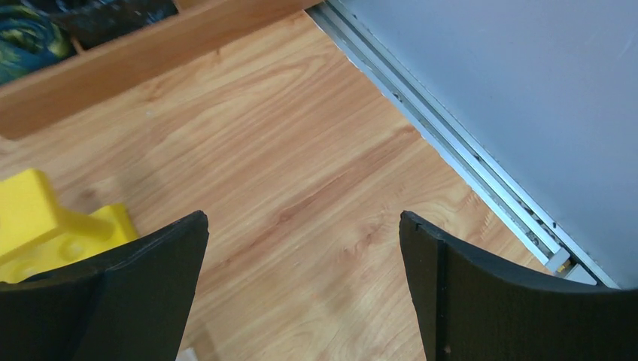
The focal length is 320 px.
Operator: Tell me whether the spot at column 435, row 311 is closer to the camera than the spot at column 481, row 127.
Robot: Yep.
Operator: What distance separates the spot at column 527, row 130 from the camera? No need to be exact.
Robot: Around 30 cm.
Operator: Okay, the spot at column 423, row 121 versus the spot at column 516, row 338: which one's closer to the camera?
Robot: The spot at column 516, row 338.
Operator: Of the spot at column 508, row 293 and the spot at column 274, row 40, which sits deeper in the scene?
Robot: The spot at column 274, row 40.
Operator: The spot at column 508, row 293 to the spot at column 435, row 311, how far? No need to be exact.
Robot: Around 4 cm.
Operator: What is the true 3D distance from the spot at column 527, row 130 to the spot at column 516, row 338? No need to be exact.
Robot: Around 29 cm.
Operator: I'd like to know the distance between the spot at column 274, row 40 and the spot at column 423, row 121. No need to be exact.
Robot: Around 17 cm.
